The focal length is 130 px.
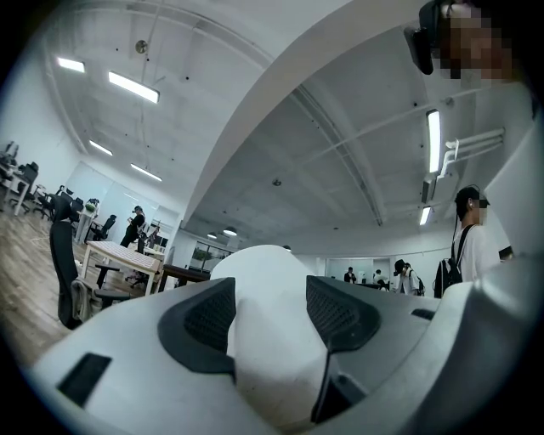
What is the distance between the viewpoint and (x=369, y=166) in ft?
7.922

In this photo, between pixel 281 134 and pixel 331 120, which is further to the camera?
pixel 281 134

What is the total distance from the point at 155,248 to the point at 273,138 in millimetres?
5869

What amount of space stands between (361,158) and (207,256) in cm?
782.2

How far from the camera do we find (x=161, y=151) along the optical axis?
3292mm

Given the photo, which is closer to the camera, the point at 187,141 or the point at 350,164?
the point at 350,164

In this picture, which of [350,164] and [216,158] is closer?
[216,158]

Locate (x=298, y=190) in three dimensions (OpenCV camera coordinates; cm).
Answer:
(83.2, -77.5, 391.5)

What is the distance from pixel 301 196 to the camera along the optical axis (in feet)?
13.627

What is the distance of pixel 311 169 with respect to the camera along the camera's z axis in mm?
3076

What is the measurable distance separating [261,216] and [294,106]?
4433 millimetres

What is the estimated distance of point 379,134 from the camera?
5.714ft

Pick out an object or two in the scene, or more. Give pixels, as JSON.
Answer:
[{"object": "shade", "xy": [259, 280]}]

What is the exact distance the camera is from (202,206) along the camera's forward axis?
5.743 m

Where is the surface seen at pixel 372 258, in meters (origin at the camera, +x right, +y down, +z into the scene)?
(4.379, 1.875, 4.641)

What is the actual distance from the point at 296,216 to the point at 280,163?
8.925ft

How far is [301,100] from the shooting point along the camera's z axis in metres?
1.623

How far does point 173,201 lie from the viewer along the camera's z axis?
192.33 inches
